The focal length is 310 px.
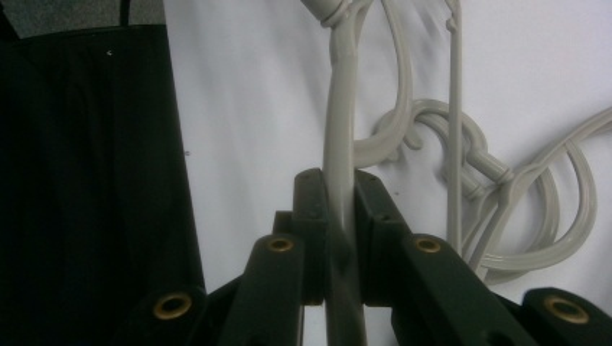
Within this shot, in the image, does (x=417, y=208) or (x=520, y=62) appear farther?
(x=520, y=62)

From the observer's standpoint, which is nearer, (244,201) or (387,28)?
(244,201)

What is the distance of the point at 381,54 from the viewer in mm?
253

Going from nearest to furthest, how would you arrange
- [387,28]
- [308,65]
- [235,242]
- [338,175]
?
1. [338,175]
2. [235,242]
3. [308,65]
4. [387,28]

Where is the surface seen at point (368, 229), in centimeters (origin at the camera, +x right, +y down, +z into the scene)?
(1.6, 1.4, 7.9)

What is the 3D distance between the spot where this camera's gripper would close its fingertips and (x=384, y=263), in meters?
0.039

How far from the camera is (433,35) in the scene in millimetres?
270

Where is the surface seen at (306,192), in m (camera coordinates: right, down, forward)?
(0.000, 0.006, 0.094)

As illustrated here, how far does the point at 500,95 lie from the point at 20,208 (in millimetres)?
351

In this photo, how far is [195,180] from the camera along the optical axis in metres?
0.194

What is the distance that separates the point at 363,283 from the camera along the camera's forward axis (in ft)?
0.268

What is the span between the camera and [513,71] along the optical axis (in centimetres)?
26.7

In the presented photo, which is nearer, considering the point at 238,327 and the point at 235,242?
the point at 238,327

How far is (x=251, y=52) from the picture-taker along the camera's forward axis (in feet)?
0.774

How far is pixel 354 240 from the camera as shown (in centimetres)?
8.9

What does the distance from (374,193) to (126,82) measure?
25.3 cm

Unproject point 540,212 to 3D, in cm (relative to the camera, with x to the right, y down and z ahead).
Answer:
(16.5, 2.8, 21.9)

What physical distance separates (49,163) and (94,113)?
2.09 inches

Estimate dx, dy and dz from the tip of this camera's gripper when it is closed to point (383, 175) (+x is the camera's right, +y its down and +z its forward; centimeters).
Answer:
(4.4, -0.5, 10.1)

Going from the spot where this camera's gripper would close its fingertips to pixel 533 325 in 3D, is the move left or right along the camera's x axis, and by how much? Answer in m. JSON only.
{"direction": "right", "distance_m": 0.031}

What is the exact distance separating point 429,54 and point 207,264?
0.770 feet

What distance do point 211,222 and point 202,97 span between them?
88 millimetres

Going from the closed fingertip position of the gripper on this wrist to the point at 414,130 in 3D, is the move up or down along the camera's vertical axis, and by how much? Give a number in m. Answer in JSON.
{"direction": "up", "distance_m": 0.037}

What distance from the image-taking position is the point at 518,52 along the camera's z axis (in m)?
0.276

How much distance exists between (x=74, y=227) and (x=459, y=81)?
297mm

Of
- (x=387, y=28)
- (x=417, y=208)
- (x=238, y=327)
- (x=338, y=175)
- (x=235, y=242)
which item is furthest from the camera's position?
(x=387, y=28)

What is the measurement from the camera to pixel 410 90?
0.237m
